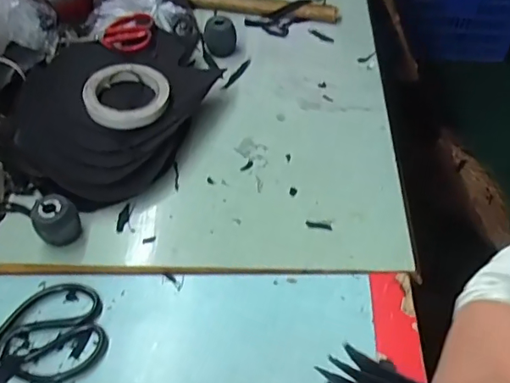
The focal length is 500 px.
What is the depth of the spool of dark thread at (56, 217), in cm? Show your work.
Edges: (55, 194), (55, 246)
Actual size ≈ 5.8 cm
Size in pixels = 246 - 194 = 52 px
Distance = focal length * actual size / size in pixels = 500 * 5.8 / 52 = 55.8 cm
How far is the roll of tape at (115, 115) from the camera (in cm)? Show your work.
Edges: (82, 95), (169, 95)
Actual size ≈ 11.0 cm
Size in pixels = 169 - 82 = 87 px
Distance = focal length * actual size / size in pixels = 500 * 11.0 / 87 = 63.2 cm
